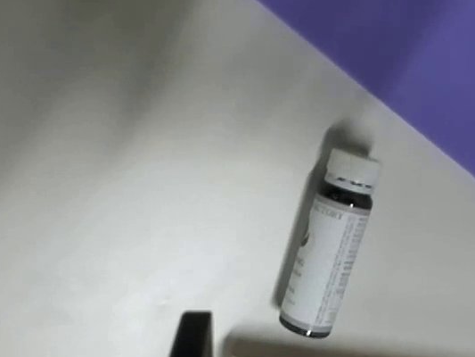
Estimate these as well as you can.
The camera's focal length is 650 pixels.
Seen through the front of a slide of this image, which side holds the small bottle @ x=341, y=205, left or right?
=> Right.
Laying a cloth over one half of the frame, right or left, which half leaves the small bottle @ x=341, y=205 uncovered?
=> Left.
